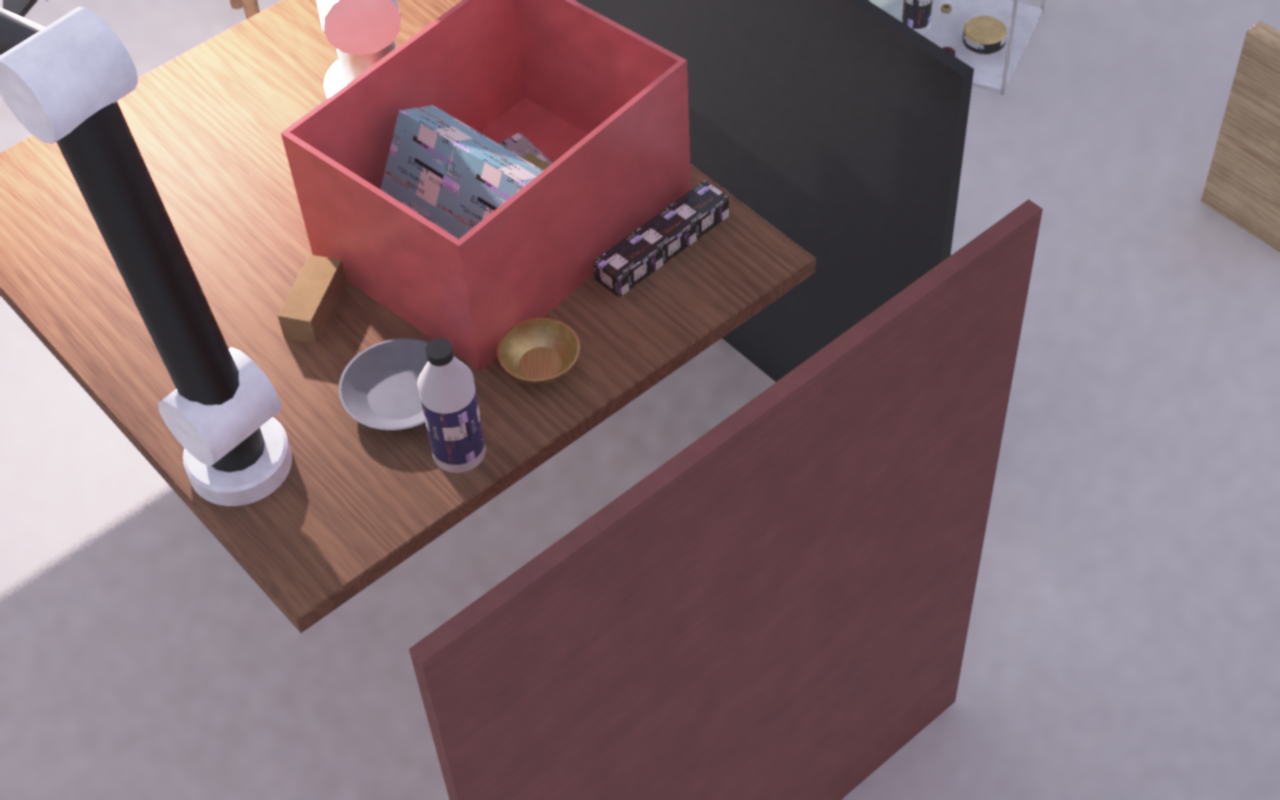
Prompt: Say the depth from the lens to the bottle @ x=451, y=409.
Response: That's 2.07 meters.

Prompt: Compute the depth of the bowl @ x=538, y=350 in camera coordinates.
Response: I'd say 2.27 meters.

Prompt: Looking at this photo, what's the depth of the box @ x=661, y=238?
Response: It's roughly 2.33 meters from the lens.

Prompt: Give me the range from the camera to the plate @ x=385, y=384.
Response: Maybe 2.24 meters.

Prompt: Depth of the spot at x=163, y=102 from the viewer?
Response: The spot at x=163, y=102 sits about 2.59 meters away.

